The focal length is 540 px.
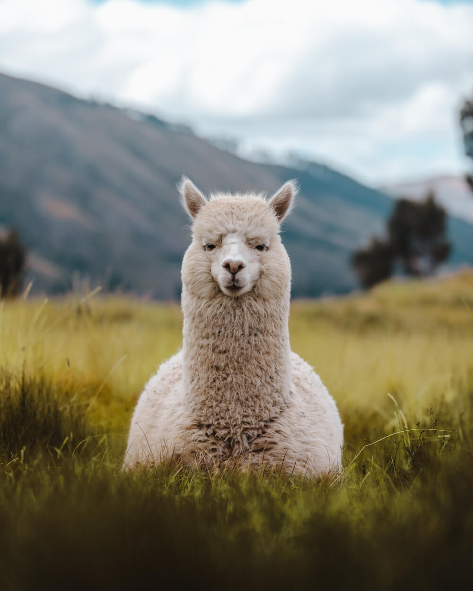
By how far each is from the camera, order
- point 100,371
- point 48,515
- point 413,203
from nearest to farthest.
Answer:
point 48,515 → point 100,371 → point 413,203

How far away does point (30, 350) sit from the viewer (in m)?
4.53

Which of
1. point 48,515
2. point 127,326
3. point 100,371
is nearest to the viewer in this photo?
point 48,515

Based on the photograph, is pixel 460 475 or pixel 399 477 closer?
pixel 460 475

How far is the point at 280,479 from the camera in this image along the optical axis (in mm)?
2959

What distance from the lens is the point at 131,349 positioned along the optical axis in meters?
6.78

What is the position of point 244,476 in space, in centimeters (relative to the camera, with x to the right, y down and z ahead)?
(4, 97, 287)

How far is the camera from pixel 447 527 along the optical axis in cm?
194

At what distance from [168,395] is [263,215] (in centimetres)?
144

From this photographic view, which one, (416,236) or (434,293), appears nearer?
(434,293)

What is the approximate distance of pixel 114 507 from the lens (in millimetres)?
2281

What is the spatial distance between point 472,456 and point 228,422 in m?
1.42

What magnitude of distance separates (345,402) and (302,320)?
10243 millimetres

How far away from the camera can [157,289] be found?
11773 mm

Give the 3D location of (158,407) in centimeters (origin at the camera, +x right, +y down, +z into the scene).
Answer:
(-56, 80, 380)

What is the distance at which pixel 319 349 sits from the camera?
331 inches

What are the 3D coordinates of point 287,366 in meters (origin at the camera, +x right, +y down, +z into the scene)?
(0.34, 0.47, 3.55)

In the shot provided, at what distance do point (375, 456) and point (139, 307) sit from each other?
32.2ft

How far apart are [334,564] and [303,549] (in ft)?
0.66

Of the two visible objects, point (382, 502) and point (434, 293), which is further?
point (434, 293)

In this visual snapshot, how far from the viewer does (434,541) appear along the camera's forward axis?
1863mm

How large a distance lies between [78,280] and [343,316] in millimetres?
11254

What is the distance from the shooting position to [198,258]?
3451 millimetres
